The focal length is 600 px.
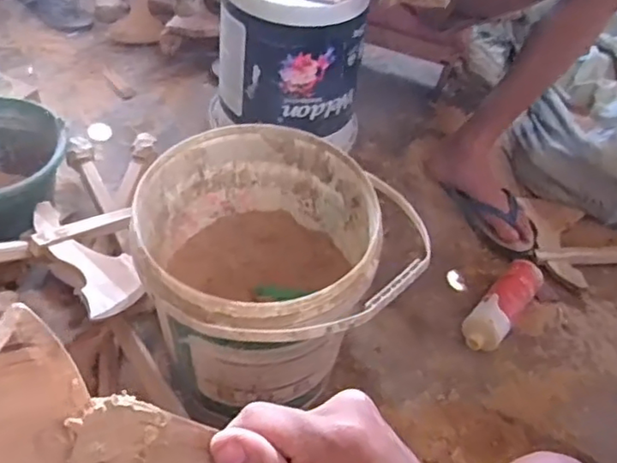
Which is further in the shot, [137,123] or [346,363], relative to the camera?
[137,123]

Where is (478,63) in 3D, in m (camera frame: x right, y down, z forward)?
(0.414, -0.410, 1.464)

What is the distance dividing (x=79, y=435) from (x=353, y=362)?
0.76 meters

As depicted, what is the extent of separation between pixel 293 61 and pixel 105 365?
22.99 inches

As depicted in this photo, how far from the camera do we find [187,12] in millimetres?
1321

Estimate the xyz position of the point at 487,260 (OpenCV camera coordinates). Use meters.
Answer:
(0.338, 0.054, 1.135)

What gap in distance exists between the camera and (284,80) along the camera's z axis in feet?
3.52

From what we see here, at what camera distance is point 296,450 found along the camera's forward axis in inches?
10.48

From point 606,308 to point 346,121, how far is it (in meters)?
0.60

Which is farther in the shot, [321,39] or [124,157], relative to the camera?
[124,157]

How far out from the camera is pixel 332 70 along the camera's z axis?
1.09 m

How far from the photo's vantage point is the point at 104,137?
128.5 cm

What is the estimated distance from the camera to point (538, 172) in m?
1.27

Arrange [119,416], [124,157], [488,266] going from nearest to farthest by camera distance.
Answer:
1. [119,416]
2. [488,266]
3. [124,157]

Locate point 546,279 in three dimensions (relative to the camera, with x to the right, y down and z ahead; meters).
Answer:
(0.428, 0.086, 1.083)

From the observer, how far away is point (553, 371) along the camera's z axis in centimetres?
99.9

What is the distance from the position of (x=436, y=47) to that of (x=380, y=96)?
0.16 m

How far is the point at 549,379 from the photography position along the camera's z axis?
98.5 cm

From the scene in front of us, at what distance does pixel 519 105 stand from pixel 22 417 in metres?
1.05

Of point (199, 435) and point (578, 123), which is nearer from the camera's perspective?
point (199, 435)

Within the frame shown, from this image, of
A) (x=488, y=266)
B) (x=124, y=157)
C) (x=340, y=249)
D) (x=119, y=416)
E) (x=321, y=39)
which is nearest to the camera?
(x=119, y=416)

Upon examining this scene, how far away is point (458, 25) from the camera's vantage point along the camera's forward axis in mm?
1233
